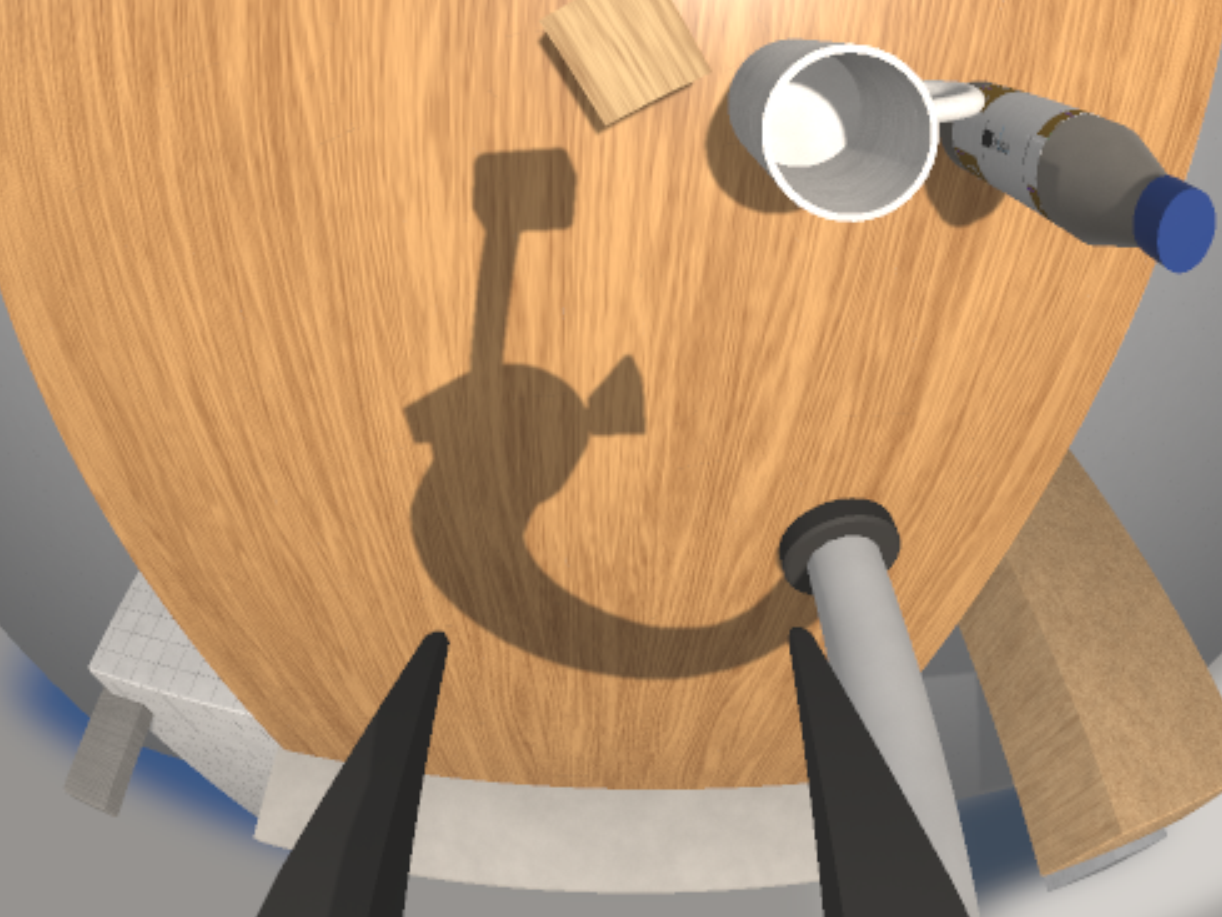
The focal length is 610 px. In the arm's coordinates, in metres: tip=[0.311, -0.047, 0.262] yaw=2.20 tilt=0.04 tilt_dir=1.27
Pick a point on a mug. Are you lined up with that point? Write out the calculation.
Mug: pixel (843, 123)
Where the gripper would land: (626, 223)
Offset right in the image ≈ 0.104 m
Offset up in the image ≈ 0.053 m
Image right, in the arm's axes = (cos(yaw), sin(yaw)) = (cos(2.20), sin(2.20)) = (-0.589, 0.808)
Image up, in the arm's axes = (-sin(yaw), cos(yaw)) = (-0.808, -0.589)
Move = offset right × image right + offset up × image up = 0.104 × (-0.589, 0.808) + 0.053 × (-0.808, -0.589) = (-0.104, 0.053) m
Goal = tip + move = (0.311, -0.047) + (-0.104, 0.053) = (0.207, 0.006) m
Length of the move = √((-0.104)² + 0.053²) = 0.117 m
Lined up (within 0.02 m)? 0.117 ≥ 0.02, so no
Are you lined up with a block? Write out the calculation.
Block: pixel (625, 43)
Where the gripper would land: (626, 223)
Offset right in the image ≈ 0.005 m
Offset up in the image ≈ 0.089 m
Image right, in the arm's axes = (cos(yaw), sin(yaw)) = (cos(2.20), sin(2.20)) = (-0.589, 0.808)
Image up, in the arm's axes = (-sin(yaw), cos(yaw)) = (-0.808, -0.589)
Move = offset right × image right + offset up × image up = 0.005 × (-0.589, 0.808) + 0.089 × (-0.808, -0.589) = (-0.075, -0.048) m
Goal = tip + move = (0.311, -0.047) + (-0.075, -0.048) = (0.236, -0.095) m
Length of the move = √((-0.075)² + (-0.048)²) = 0.089 m
Lined up (within 0.02 m)? 0.089 ≥ 0.02, so no
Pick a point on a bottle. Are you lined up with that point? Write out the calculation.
Bottle: pixel (1083, 176)
Where the gripper would land: (626, 223)
Offset right in the image ≈ 0.161 m
Offset up in the image ≈ 0.063 m
Image right, in the arm's axes = (cos(yaw), sin(yaw)) = (cos(2.20), sin(2.20)) = (-0.589, 0.808)
Image up, in the arm's axes = (-sin(yaw), cos(yaw)) = (-0.808, -0.589)
Move = offset right × image right + offset up × image up = 0.161 × (-0.589, 0.808) + 0.063 × (-0.808, -0.589) = (-0.146, 0.093) m
Goal = tip + move = (0.311, -0.047) + (-0.146, 0.093) = (0.165, 0.046) m
Length of the move = √((-0.146)² + 0.093²) = 0.173 m
Lined up (within 0.02 m)? 0.173 ≥ 0.02, so no
